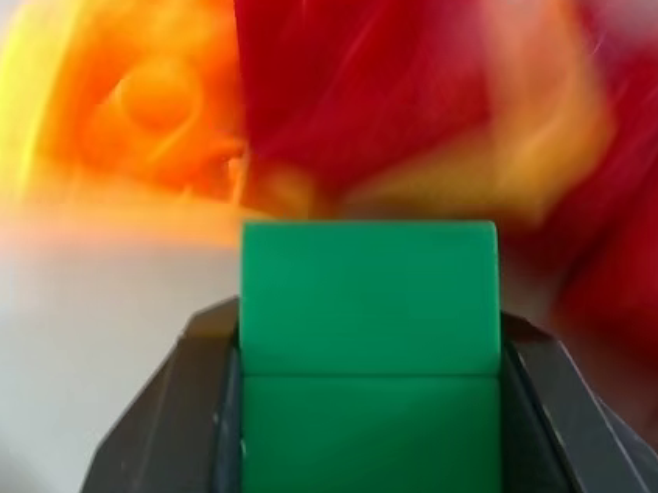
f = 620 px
What's the distance to the green block at x=369, y=372 from the camera position? Answer: 7.6 cm.
What is the distance between the point at x=280, y=201 and the point at x=472, y=332, measured point to point? Answer: 3.5 cm.
Can you tell how far the point at x=280, y=201 is from the camera? Answer: 9.3 cm.
depth of the point at x=311, y=238 Answer: 8.1 cm.
For this image, determine the depth of the point at x=81, y=39. Answer: 10.9 cm.
So how far away from us is the point at x=472, y=332 in this picture? Answer: 7.7 cm.
